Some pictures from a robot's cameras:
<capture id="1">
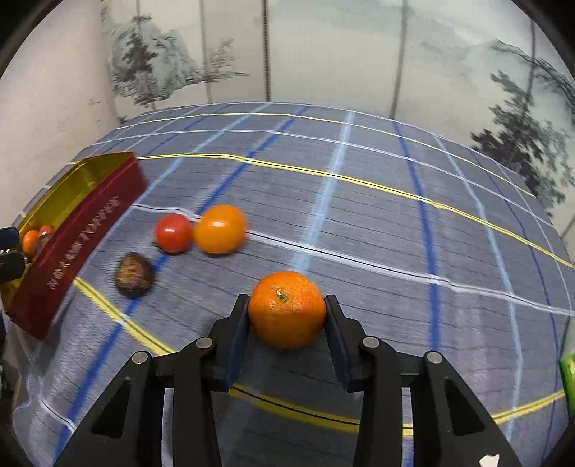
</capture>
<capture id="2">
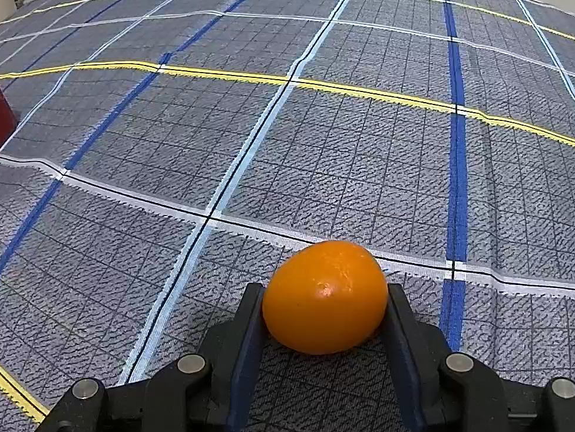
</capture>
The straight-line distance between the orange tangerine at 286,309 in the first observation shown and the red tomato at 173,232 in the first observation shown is 0.103 meters.
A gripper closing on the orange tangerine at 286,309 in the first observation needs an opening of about 0.036 meters.
